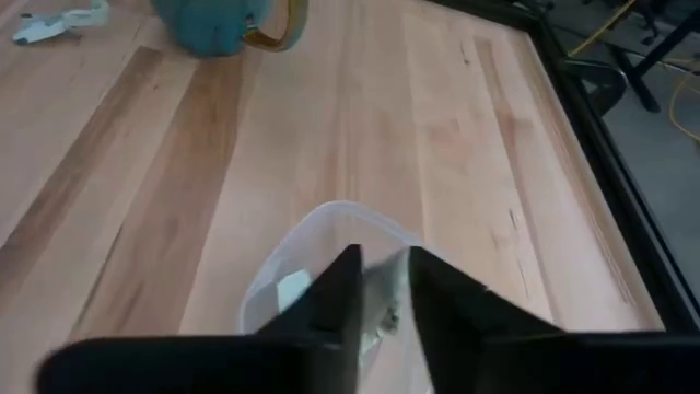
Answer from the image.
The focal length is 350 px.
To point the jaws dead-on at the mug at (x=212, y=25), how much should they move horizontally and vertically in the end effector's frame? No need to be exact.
0.11 meters to the left; 0.08 meters up.
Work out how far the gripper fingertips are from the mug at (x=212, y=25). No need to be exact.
0.23 meters.
